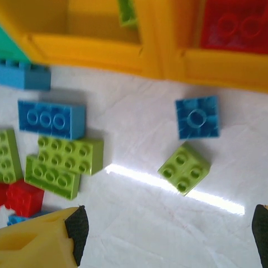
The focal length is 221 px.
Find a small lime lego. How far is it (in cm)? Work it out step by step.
Position in the image: (184, 167)
Endpoints: (172, 184), (199, 154)
Size in the image = sqrt((199 - 172)^2 + (184 - 154)^2) = 40 px
Real size: about 3.4 cm
Distance from the camera = focal length * real size / size in the image = 221 * 3.4 / 40 = 18.8 cm
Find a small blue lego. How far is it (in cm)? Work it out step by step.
Position in the image: (197, 116)
Endpoints: (177, 120), (218, 116)
Size in the image = sqrt((218 - 177)^2 + (120 - 116)^2) = 41 px
Real size: about 3.2 cm
Distance from the camera = focal length * real size / size in the image = 221 * 3.2 / 41 = 17.2 cm
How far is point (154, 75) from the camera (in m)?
0.158
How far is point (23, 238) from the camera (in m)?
0.070
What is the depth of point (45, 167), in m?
0.240
